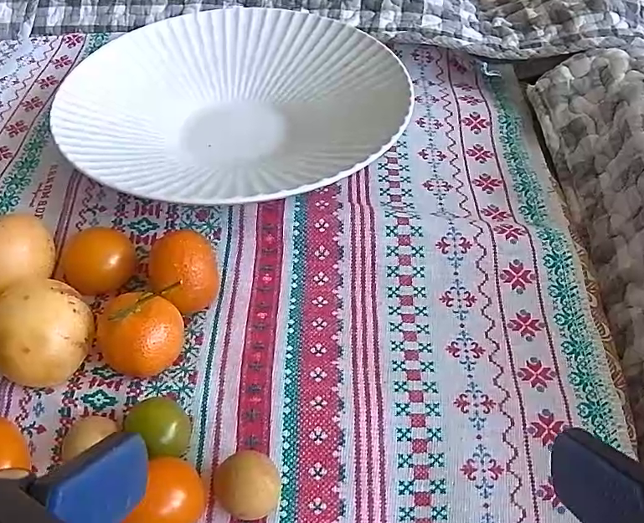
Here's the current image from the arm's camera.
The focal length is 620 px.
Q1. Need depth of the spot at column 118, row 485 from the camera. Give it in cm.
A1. 10.7 centimeters.

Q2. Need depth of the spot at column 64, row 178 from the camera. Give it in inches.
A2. 13.5 inches.

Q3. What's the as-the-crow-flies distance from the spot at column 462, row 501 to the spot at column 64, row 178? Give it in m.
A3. 0.277 meters.

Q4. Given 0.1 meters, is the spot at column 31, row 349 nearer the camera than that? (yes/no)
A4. No.

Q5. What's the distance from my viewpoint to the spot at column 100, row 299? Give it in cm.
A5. 29.7 centimeters.

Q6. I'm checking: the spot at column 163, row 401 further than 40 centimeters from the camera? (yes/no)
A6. No.

